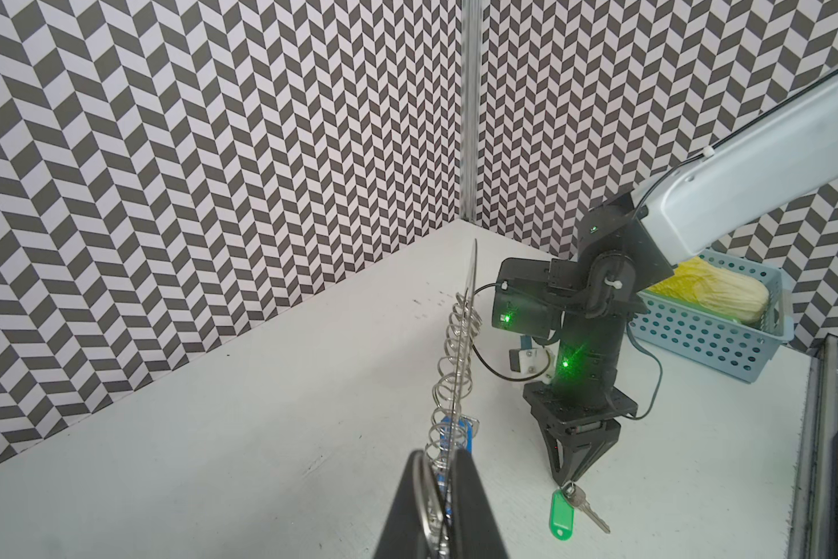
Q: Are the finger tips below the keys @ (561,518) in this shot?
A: no
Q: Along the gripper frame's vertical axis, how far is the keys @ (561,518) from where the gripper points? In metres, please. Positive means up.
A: -0.322
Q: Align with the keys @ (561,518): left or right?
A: right
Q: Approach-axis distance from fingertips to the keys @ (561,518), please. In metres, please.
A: 0.168
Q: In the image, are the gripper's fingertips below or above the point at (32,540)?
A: above
